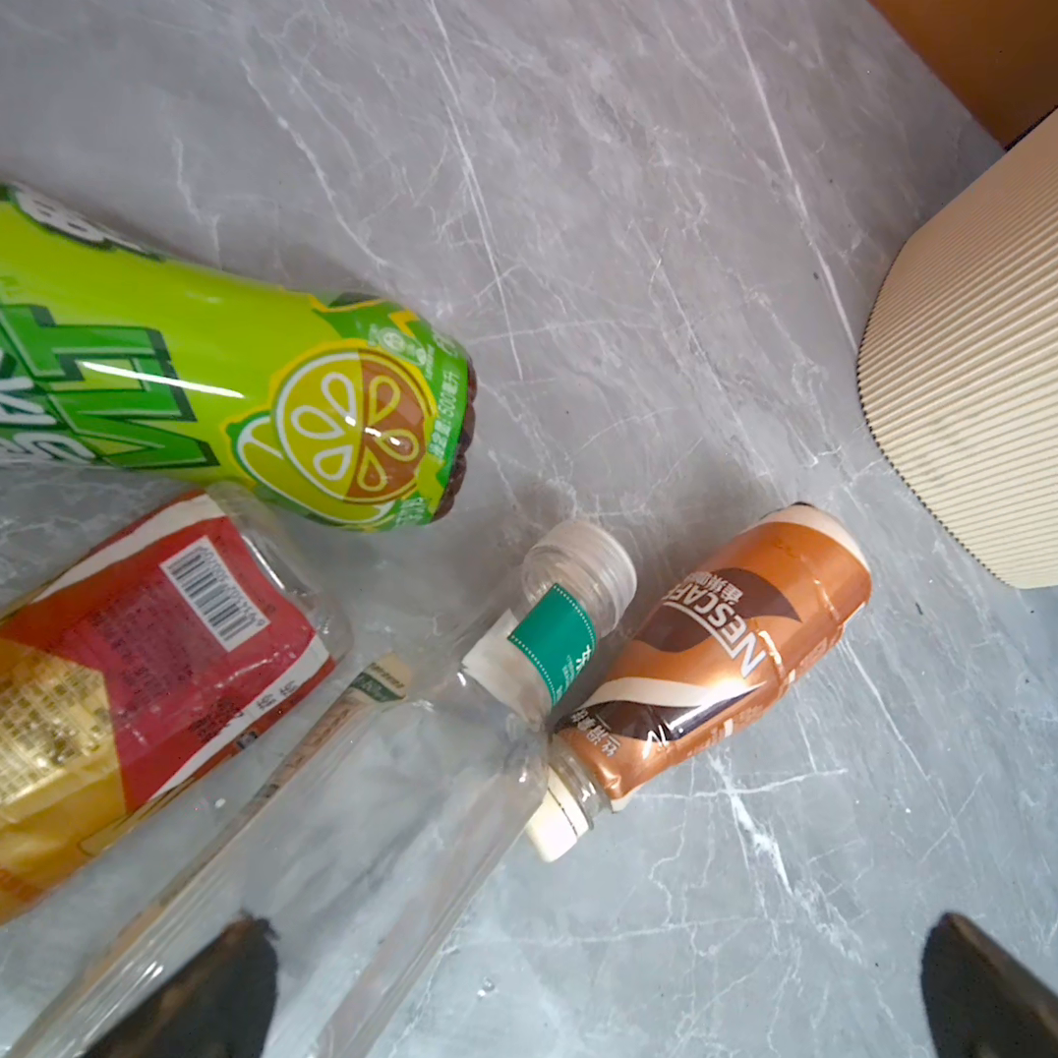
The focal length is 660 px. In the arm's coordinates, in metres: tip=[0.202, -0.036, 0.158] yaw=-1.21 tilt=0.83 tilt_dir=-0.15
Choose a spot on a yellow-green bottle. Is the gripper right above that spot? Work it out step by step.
Yellow-green bottle: at (72, 368)
Spot straight below the gripper: (433, 868)
Offset right in the picture ~ -0.092 m
Offset up in the picture ~ 0.111 m
Picture right, in the arm's axes = (cos(yaw), sin(yaw)) = (cos(-1.21), sin(-1.21)) = (0.353, -0.936)
Picture up, in the arm's axes = (-sin(yaw), cos(yaw)) = (0.936, 0.353)
Move = offset right * picture right + offset up * picture up = -0.092 * (0.353, -0.936) + 0.111 * (0.936, 0.353) = (0.071, 0.125) m
Goal = tip + move = (0.202, -0.036) + (0.071, 0.125) = (0.273, 0.089) m
Distance to move = sqrt(0.071**2 + 0.125**2) = 0.144 m
Lined up (within 0.02 m)? 0.144 >= 0.02, so no
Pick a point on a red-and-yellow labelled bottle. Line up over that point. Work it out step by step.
Red-and-yellow labelled bottle: at (72, 705)
Spot straight below the gripper: (433, 868)
Offset right in the picture ~ -0.081 m
Offset up in the picture ~ 0.038 m
Picture right, in the arm's axes = (cos(yaw), sin(yaw)) = (cos(-1.21), sin(-1.21)) = (0.353, -0.936)
Picture up, in the arm's axes = (-sin(yaw), cos(yaw)) = (0.936, 0.353)
Move = offset right * picture right + offset up * picture up = -0.081 * (0.353, -0.936) + 0.038 * (0.936, 0.353) = (0.007, 0.089) m
Goal = tip + move = (0.202, -0.036) + (0.007, 0.089) = (0.209, 0.053) m
Distance to move = sqrt(0.007**2 + 0.089**2) = 0.089 m
Lined up before the move (within 0.02 m)? 0.089 >= 0.02, so no
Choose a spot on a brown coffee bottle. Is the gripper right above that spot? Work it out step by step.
Brown coffee bottle: at (713, 665)
Spot straight below the gripper: (433, 868)
Offset right in the picture ~ 0.099 m
Offset up in the picture ~ 0.055 m
Picture right, in the arm's axes = (cos(yaw), sin(yaw)) = (cos(-1.21), sin(-1.21)) = (0.353, -0.936)
Picture up, in the arm's axes = (-sin(yaw), cos(yaw)) = (0.936, 0.353)
Move = offset right * picture right + offset up * picture up = 0.099 * (0.353, -0.936) + 0.055 * (0.936, 0.353) = (0.086, -0.073) m
Goal = tip + move = (0.202, -0.036) + (0.086, -0.073) = (0.288, -0.109) m
Distance to move = sqrt(0.086**2 + (-0.073)**2) = 0.113 m
Lined up (within 0.02 m)? 0.113 >= 0.02, so no
